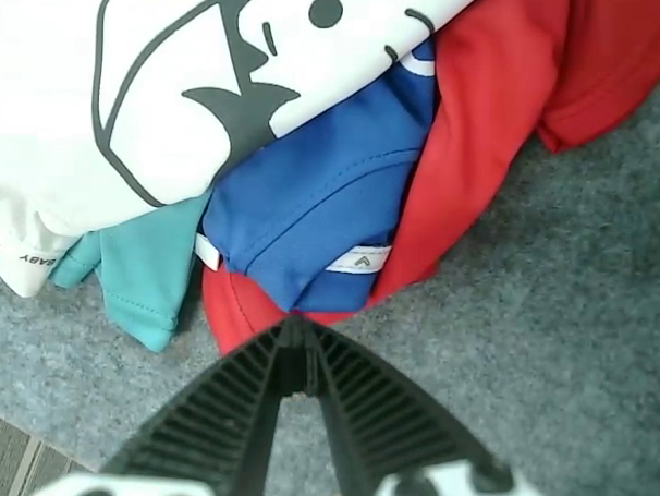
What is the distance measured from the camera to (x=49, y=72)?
0.151 meters

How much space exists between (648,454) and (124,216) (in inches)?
8.68

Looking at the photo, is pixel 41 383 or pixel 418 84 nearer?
pixel 418 84

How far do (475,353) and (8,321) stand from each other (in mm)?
216

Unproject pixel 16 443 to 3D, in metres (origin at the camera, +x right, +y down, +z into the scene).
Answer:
(-0.672, 0.418, 1.057)

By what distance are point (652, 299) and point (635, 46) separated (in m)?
0.093

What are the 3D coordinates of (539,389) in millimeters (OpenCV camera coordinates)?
(84, 56, 196)

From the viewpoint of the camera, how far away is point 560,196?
0.190 metres

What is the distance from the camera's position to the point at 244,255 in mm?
170

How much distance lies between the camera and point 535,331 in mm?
195

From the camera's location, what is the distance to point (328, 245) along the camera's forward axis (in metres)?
0.167

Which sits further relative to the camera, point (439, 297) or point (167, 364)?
point (167, 364)

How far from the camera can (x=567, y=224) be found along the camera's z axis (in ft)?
0.624

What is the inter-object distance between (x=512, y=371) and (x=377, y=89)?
0.122 metres

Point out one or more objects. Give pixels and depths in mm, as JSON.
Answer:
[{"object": "red shirt", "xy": [476, 170], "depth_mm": 162}, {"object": "teal shirt", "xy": [144, 273], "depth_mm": 203}]

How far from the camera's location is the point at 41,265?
20.4cm

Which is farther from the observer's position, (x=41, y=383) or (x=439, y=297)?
(x=41, y=383)

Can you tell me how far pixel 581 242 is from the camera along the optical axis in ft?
0.624
